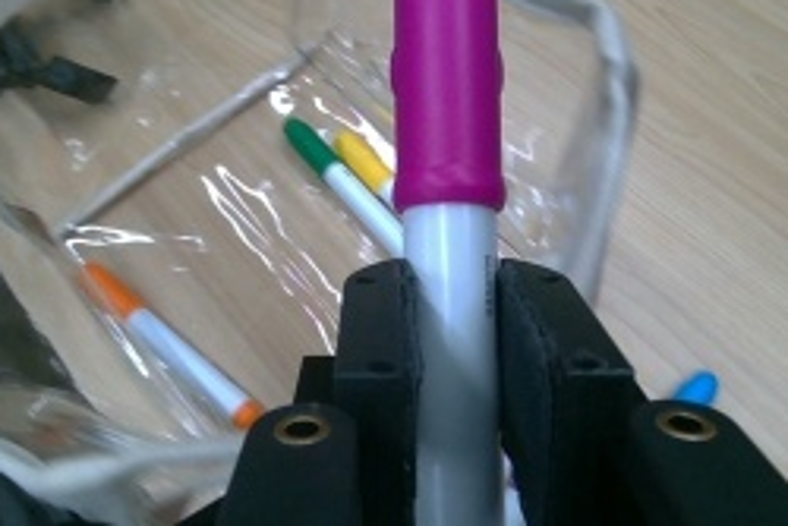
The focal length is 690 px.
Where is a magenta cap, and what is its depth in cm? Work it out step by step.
Pixel: (449, 45)
Endpoints: (391, 64), (498, 62)
Apparent span = sqrt((498 - 391)^2 + (64 - 62)^2) = 107 px
Physical span: about 1.8 cm
Depth = focal length * physical span / apparent span = 690 * 1.8 / 107 = 11.6 cm
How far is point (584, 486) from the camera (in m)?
0.076
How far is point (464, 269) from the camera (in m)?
0.103
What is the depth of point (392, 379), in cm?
7.5
